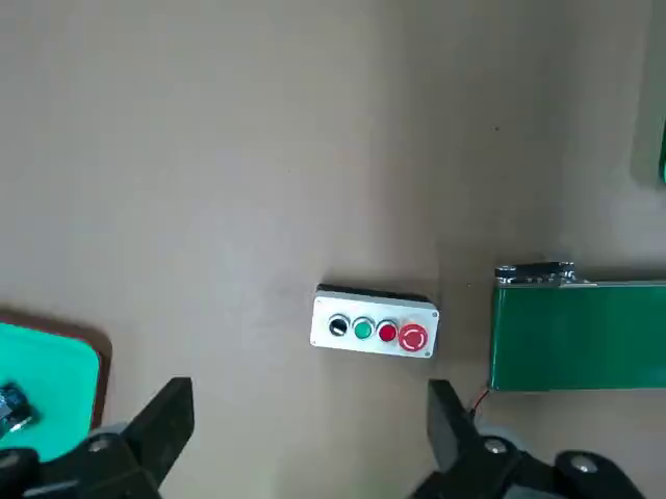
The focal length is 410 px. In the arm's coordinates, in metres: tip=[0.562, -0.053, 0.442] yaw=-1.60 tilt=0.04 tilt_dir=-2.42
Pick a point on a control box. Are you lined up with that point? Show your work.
Control box: at (375, 321)
Where the gripper would land: (325, 242)
Offset right in the picture ≈ 0.066 m
Offset up in the picture ≈ -0.100 m
Picture right, in the arm's axes = (cos(yaw), sin(yaw)) = (cos(-1.60), sin(-1.60)) = (-0.029, -1.000)
Picture up, in the arm's axes = (-sin(yaw), cos(yaw)) = (1.000, -0.029)
Move = offset right × picture right + offset up × picture up = 0.066 × (-0.029, -1.000) + (-0.100) × (1.000, -0.029) = (-0.102, -0.063) m
Target = tip + move = (0.562, -0.053) + (-0.102, -0.063) = (0.460, -0.116) m
Distance to move = √((-0.102)² + (-0.063)²) = 0.120 m
Lined up (within 0.02 m)? 0.120 ≥ 0.02, so no
